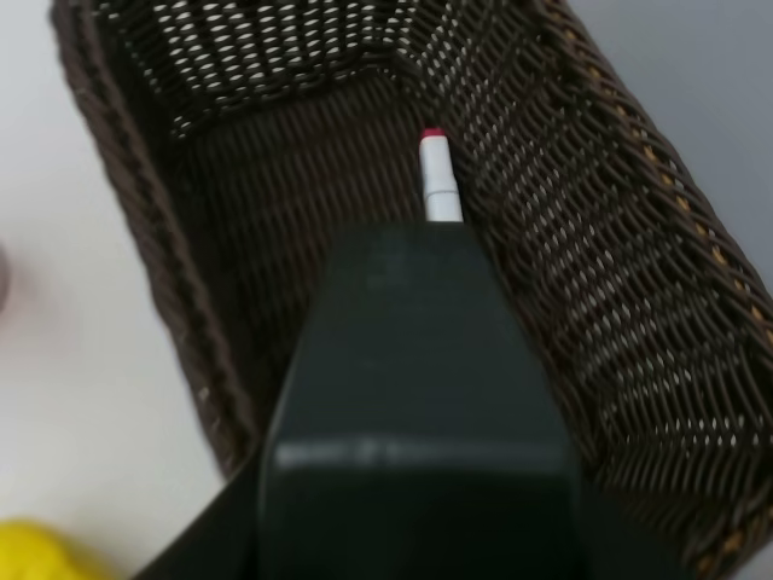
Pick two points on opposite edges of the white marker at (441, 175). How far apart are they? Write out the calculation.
Real span ≈ 1.5 cm
Opposite edges: (423, 178), (453, 174)
Span in the image = sqrt((453 - 423)^2 + (178 - 174)^2) = 30 px
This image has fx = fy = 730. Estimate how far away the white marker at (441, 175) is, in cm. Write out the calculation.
Distance from the camera = focal length * real span / span in the image = 730 * 1.5 / 30 = 36.5 cm
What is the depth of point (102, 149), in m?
0.25
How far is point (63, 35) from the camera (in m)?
0.27
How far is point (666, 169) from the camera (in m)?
0.28
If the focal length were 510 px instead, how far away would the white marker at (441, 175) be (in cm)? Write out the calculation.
Distance from the camera = focal length * real span / span in the image = 510 * 1.5 / 30 = 25.5 cm
